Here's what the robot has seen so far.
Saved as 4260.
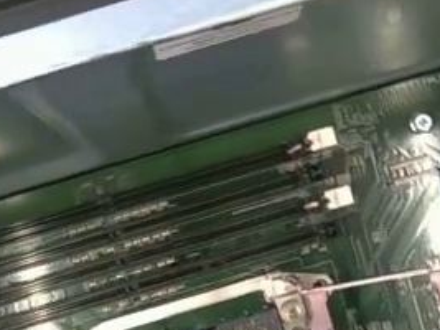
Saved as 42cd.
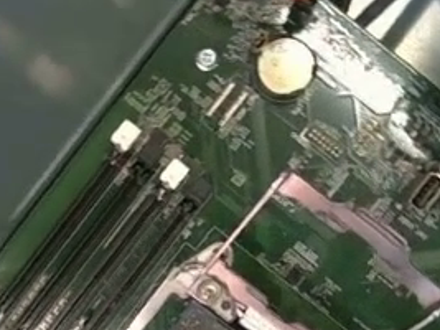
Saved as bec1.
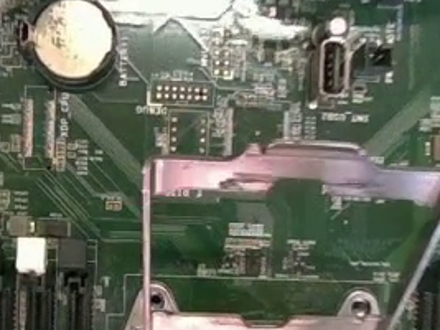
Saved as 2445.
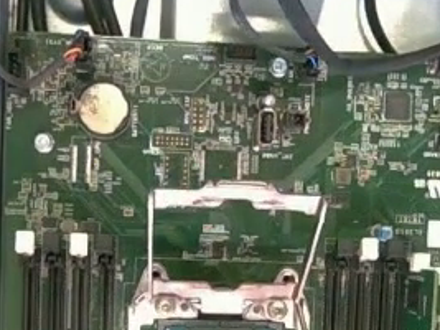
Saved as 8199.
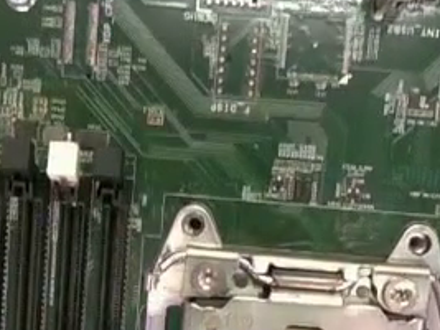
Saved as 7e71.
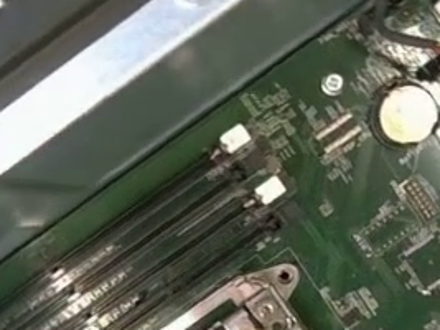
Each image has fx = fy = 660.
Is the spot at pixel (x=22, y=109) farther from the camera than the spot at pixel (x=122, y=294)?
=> No
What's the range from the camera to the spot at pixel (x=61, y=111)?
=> Close to 88 mm.
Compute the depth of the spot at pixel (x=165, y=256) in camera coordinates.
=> It's roughly 236 mm from the lens.
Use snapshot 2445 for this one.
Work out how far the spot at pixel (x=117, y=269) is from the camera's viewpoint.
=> Its depth is about 272 mm.
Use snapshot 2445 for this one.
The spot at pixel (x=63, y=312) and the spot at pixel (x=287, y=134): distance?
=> My estimate is 121 mm.
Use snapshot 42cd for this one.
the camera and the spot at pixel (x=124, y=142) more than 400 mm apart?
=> No
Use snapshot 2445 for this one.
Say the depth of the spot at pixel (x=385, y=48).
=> The camera is 293 mm from the spot at pixel (x=385, y=48).
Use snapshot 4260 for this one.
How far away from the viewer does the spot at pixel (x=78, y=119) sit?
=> It's about 166 mm away.
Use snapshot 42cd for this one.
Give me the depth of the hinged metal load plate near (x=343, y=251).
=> About 237 mm from the camera.
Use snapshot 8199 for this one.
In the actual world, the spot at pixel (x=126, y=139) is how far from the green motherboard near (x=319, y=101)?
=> Around 49 mm, point to point.
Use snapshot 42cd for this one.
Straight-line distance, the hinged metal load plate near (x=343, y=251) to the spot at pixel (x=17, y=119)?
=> About 125 mm, straight-line.
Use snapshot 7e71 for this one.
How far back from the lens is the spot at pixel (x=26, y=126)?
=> Roughly 88 mm.
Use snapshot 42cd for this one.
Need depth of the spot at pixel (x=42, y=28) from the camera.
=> That's 149 mm.
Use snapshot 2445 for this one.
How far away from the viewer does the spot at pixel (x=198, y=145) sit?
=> Approximately 279 mm.
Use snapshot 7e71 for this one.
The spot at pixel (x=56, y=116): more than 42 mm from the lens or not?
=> Yes
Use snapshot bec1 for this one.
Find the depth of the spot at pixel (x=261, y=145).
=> 180 mm.
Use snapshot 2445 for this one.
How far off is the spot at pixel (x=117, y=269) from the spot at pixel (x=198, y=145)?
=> My estimate is 62 mm.
